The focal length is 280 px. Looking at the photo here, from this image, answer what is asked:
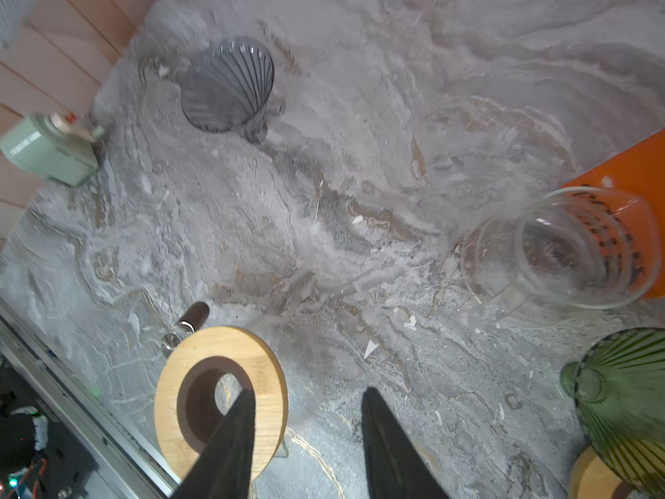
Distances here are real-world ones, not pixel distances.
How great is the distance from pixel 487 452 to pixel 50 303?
561 mm

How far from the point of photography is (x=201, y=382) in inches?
7.88

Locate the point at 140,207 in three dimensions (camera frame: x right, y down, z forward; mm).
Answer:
(-274, -56, 372)

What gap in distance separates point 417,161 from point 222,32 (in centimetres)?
35.4

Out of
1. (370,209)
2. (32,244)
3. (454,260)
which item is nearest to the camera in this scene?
(454,260)

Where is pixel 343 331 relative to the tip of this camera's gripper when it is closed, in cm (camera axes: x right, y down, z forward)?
(1.9, 3.4, 21.0)

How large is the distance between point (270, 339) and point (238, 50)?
307 millimetres

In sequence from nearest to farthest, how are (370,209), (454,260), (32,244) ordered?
(454,260)
(370,209)
(32,244)

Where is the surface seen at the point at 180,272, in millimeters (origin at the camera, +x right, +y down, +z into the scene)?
(-198, 27, 345)

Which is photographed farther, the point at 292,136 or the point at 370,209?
the point at 292,136

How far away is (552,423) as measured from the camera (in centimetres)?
26.7

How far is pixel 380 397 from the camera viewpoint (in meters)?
0.088

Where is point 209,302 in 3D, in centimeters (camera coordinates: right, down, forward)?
(-15.3, 6.1, 33.1)

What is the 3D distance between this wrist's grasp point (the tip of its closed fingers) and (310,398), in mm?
225

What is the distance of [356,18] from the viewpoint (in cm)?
37.7

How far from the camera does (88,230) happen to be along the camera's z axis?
1.244ft

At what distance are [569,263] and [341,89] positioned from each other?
0.306 m

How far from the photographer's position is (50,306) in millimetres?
364

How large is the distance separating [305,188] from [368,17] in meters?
0.239

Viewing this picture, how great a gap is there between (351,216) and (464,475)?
255 millimetres

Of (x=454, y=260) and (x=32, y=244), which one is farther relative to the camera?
(x=32, y=244)

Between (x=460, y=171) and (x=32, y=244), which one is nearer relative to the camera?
(x=460, y=171)

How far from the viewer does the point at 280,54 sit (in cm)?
38.6

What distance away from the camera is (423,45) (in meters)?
0.355

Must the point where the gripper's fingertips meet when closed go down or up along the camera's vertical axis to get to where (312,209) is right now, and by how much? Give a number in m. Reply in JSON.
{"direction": "up", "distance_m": 0.094}

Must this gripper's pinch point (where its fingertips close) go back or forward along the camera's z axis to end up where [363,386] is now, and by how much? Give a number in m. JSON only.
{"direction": "forward", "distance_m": 0.197}

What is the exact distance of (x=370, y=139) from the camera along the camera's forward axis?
1.120ft
